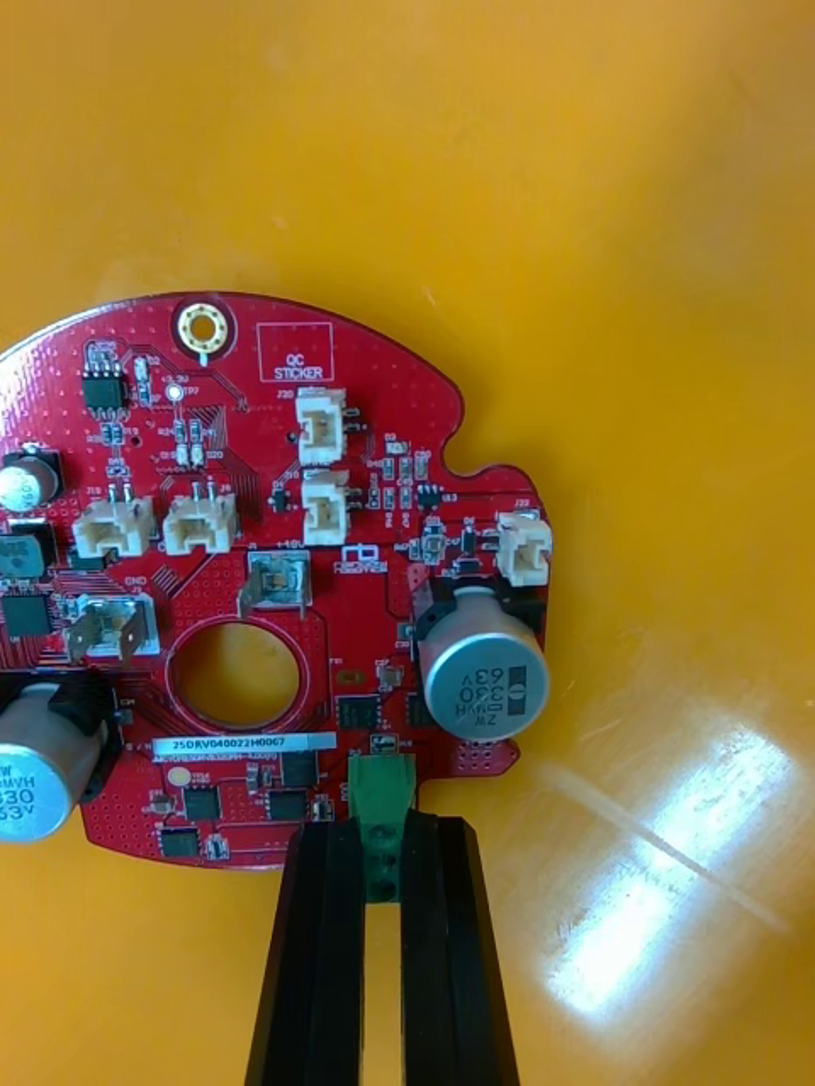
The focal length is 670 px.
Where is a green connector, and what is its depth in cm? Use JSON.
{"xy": [382, 794], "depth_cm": 10.0}
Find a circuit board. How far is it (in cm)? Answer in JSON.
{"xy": [255, 562], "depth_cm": 9.3}
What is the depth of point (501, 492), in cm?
9.3
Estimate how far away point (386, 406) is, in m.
0.088
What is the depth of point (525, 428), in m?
0.099
